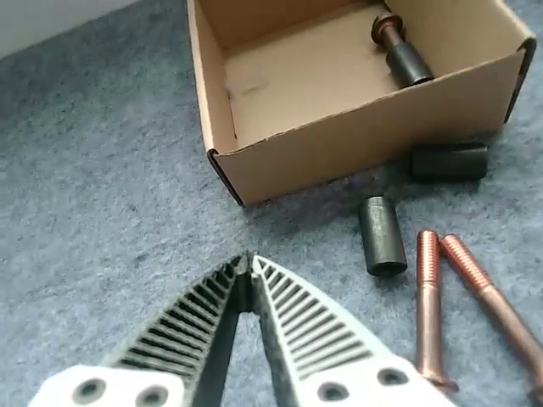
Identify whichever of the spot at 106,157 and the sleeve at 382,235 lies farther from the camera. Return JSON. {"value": "spot at 106,157"}
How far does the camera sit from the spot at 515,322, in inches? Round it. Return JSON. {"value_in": 6}
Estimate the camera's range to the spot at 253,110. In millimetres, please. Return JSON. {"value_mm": 255}
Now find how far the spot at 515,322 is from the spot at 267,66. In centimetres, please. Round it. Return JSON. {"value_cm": 21}
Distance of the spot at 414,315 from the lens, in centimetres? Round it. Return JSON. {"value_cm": 17}
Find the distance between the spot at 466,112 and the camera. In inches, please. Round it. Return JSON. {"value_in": 7}
